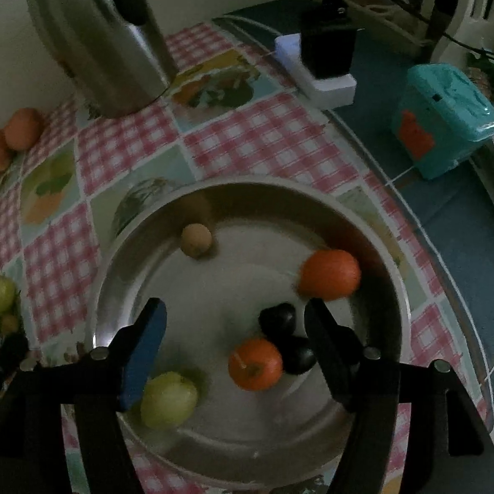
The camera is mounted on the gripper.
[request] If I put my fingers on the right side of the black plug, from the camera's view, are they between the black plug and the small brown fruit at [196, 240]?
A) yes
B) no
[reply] B
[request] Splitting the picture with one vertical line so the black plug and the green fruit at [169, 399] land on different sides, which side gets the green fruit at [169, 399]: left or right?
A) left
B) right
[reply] A
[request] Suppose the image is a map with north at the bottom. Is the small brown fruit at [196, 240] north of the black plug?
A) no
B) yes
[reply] B
